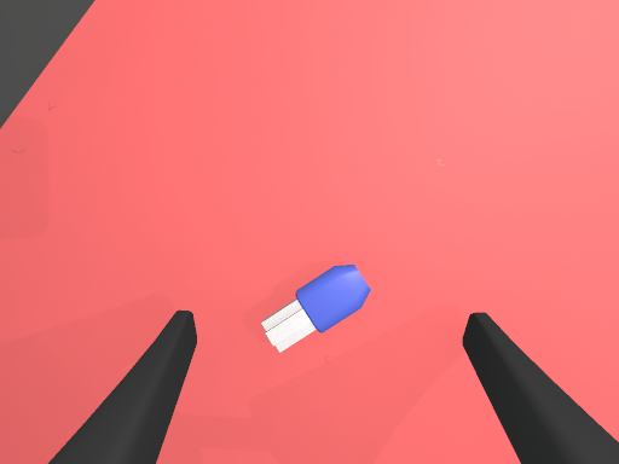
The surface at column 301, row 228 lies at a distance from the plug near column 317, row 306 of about 29mm.
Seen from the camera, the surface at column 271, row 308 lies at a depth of 129mm.
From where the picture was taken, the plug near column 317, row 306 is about 116mm away.
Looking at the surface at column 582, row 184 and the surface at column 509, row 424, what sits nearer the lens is the surface at column 509, row 424.
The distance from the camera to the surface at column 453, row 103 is 126mm.
